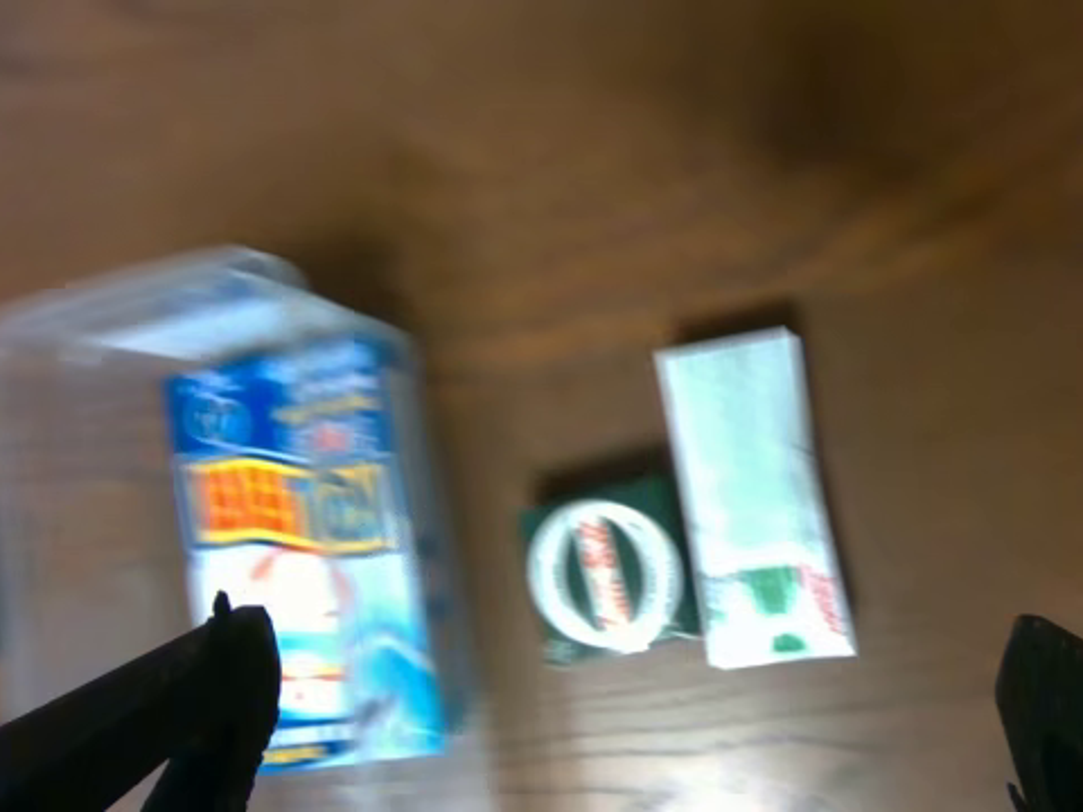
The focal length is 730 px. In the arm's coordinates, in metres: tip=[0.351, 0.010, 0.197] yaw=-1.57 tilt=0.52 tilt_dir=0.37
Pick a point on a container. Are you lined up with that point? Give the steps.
Container: at (53, 540)
Spot straight below the gripper: (738, 524)
Gap right in the image: about -0.341 m
Gap up in the image: about -0.020 m
Image right, in the arm's axes = (cos(yaw), sin(yaw)) = (cos(-1.57), sin(-1.57)) = (0.001, -1.000)
Image up, in the arm's axes = (-sin(yaw), cos(yaw)) = (1.000, 0.001)
Move = gap right * image right + gap up * image up = -0.341 * (0.001, -1.000) + (-0.020) * (1.000, 0.001) = (-0.020, 0.341) m
Goal = tip + move = (0.351, 0.010) + (-0.020, 0.341) = (0.331, 0.351) m
Length of the move = sqrt((-0.020)^2 + 0.341^2) = 0.342 m
Lined up (within 0.02 m)? 0.342 >= 0.02, so no
